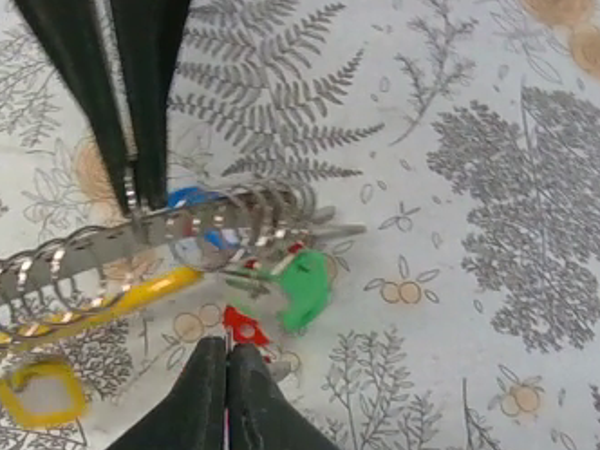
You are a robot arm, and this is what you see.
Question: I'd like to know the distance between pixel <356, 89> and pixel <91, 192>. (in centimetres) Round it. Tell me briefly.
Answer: From pixel <356, 89> to pixel <91, 192> it is 13 cm.

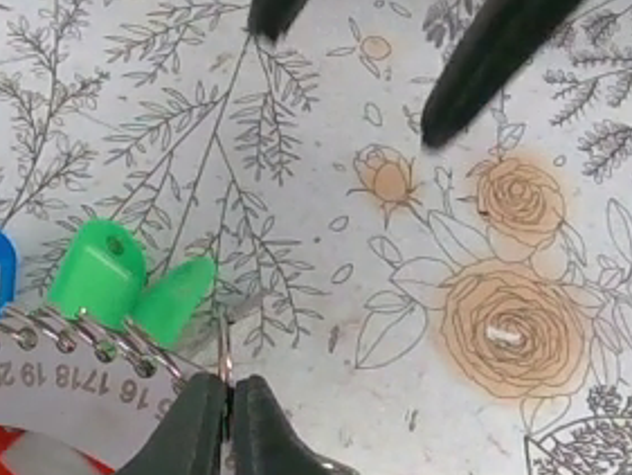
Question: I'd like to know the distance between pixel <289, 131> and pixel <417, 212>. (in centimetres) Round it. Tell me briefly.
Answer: From pixel <289, 131> to pixel <417, 212> it is 4 cm.

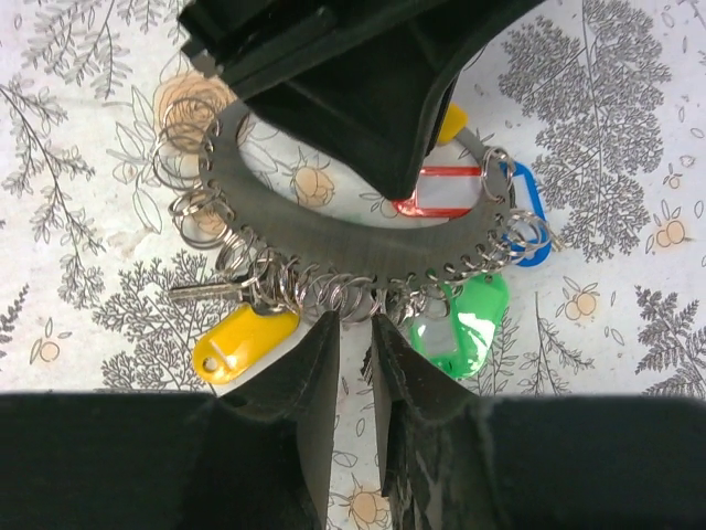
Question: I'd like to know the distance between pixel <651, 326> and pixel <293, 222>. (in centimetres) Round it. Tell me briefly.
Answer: From pixel <651, 326> to pixel <293, 222> it is 17 cm.

